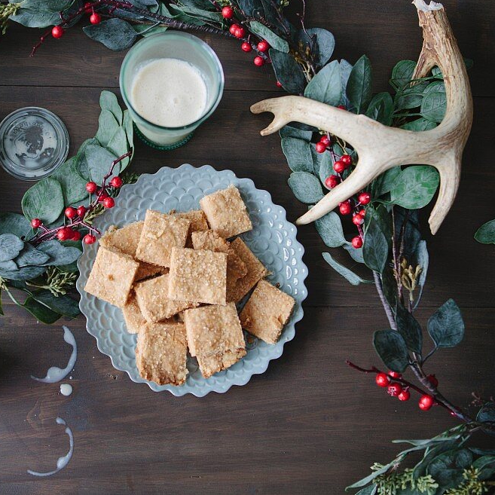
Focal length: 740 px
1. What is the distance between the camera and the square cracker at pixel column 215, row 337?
0.67 m.
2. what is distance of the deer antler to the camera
0.66 m.
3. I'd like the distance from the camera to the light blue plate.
0.71 m.
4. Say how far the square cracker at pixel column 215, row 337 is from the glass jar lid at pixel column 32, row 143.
0.25 m.
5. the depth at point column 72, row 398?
0.70 m.
